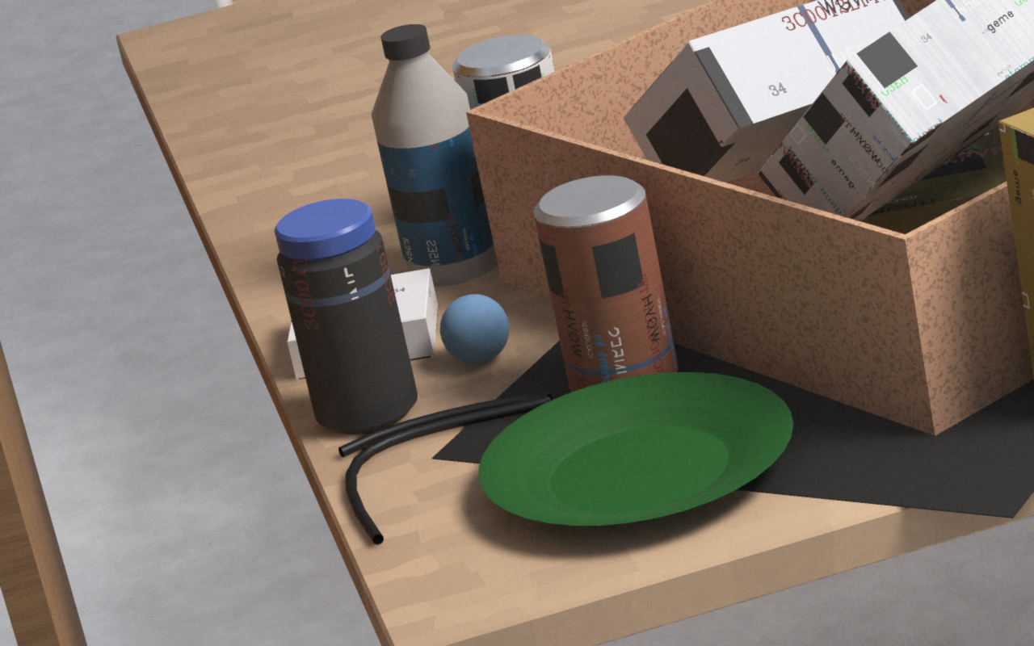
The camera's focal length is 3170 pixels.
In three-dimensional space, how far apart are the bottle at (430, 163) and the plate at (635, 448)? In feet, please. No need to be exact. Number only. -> 1
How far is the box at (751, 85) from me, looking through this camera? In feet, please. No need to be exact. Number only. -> 6
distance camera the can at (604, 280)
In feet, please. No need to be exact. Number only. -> 6
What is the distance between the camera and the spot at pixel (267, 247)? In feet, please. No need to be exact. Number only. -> 7
